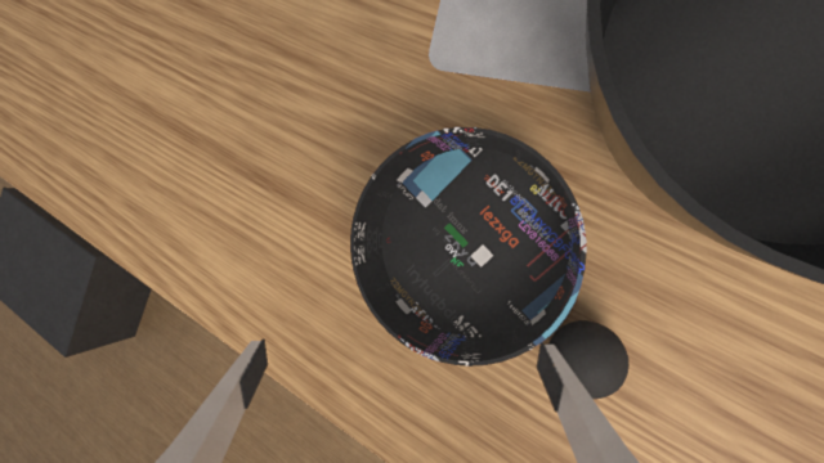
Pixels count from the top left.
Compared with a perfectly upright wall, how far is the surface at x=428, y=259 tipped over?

90°

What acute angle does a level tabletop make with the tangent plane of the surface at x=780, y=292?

0°

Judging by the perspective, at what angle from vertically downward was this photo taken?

20°

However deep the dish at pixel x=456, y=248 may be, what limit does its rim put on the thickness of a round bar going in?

0.121 meters

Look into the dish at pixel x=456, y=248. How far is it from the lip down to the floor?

0.031 meters

